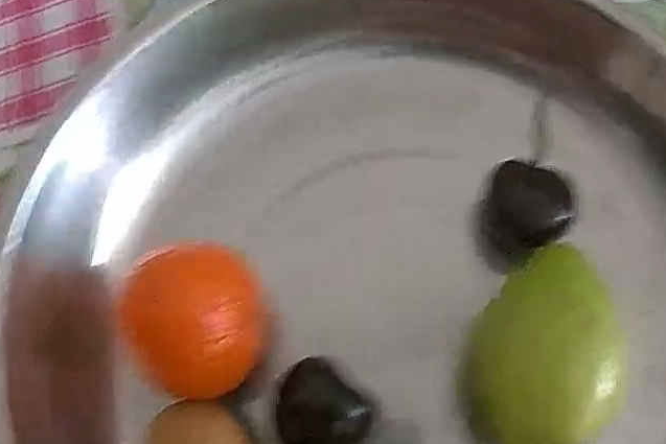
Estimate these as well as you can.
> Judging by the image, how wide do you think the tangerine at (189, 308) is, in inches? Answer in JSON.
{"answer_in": 1.4}
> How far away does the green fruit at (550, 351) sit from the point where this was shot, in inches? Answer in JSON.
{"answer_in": 5.5}
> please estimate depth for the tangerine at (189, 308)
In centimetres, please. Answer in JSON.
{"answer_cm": 15.1}
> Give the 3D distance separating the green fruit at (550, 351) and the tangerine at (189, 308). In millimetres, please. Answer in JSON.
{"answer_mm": 86}
